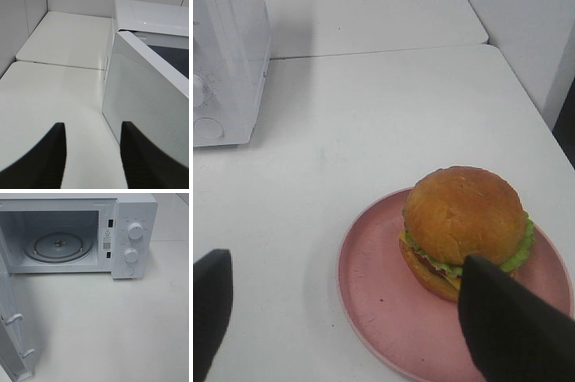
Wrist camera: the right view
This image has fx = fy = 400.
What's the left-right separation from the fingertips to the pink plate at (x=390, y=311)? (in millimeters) Right: 40mm.
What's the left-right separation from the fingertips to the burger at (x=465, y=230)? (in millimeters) Right: 96mm.
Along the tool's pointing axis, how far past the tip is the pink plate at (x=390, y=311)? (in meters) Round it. Around 0.20m.
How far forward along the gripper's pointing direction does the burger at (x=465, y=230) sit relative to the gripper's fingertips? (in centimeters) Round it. Around 18cm.
